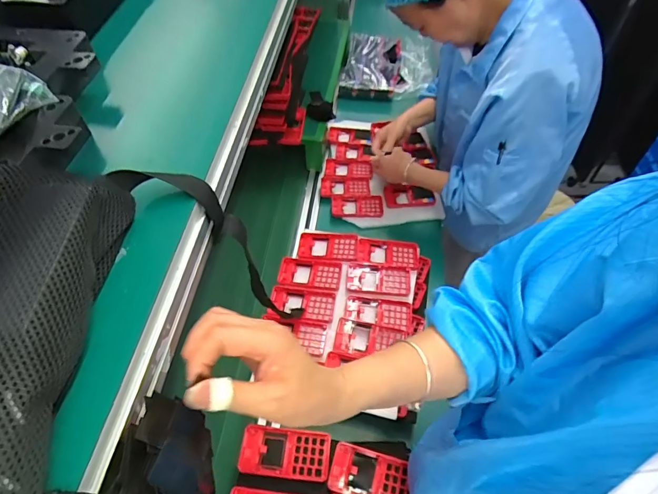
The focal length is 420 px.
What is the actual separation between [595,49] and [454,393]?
2.264ft

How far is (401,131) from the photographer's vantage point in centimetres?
108.1

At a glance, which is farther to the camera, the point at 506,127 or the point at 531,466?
the point at 506,127

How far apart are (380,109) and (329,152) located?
0.293m

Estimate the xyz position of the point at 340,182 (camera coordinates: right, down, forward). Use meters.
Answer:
(0.030, -0.169, 1.091)

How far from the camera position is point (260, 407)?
294mm

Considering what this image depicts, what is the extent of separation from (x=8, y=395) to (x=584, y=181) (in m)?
2.459

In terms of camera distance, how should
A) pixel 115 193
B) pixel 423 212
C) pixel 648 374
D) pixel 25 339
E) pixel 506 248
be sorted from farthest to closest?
pixel 423 212
pixel 506 248
pixel 115 193
pixel 25 339
pixel 648 374

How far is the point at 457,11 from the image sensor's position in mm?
724

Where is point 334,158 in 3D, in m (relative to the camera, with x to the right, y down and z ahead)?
(0.014, -0.251, 1.177)

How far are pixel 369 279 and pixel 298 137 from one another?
410mm

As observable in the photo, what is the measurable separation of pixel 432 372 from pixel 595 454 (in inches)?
6.19

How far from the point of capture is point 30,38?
1.610ft

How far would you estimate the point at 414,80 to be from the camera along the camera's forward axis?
4.602 ft

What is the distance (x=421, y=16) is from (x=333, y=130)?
521 millimetres

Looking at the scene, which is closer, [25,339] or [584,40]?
[25,339]

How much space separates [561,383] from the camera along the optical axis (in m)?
0.341

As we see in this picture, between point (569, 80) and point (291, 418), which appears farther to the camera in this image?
point (569, 80)

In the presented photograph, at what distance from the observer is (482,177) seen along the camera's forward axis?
821mm

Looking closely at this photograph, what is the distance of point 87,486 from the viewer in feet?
0.837

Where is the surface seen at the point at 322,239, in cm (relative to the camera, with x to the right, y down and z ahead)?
(-1.3, -1.6, 89.5)

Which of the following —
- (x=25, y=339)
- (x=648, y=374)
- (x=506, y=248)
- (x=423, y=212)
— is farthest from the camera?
(x=423, y=212)

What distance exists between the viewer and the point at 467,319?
408mm
